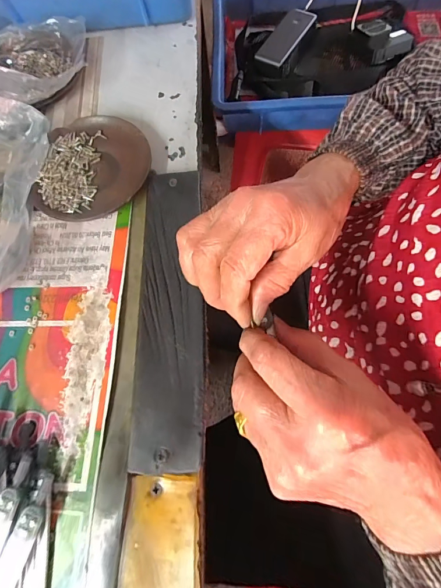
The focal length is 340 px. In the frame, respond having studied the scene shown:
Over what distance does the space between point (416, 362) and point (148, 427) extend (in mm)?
192

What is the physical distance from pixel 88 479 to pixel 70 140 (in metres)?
0.281

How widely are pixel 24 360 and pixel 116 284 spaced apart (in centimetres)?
8.8

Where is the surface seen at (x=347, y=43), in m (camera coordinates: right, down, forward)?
(0.219, -0.432, 0.497)

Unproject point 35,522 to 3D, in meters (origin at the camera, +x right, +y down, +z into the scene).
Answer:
(-0.113, 0.130, 0.250)

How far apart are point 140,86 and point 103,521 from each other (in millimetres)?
374

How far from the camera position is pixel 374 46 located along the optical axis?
17.87 inches

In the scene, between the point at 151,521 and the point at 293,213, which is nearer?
the point at 293,213

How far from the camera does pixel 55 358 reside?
0.285m

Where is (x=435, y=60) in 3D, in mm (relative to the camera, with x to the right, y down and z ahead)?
(190, -207, 259)

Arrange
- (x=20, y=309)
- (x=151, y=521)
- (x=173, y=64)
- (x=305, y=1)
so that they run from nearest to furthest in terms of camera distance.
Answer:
1. (x=151, y=521)
2. (x=20, y=309)
3. (x=173, y=64)
4. (x=305, y=1)

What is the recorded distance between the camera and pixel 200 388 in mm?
268

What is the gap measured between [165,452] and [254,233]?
0.162 meters

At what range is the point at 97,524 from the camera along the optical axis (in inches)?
10.17

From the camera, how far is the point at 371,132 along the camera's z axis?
0.807 ft

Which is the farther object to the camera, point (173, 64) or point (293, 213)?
point (173, 64)

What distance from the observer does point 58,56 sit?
334mm

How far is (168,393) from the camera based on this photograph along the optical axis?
10.51 inches

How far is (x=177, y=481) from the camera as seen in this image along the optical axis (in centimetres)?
26.3

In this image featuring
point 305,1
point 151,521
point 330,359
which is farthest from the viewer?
point 305,1

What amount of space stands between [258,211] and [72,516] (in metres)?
0.232

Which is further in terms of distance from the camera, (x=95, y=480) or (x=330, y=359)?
(x=95, y=480)

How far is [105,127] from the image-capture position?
12.29 inches
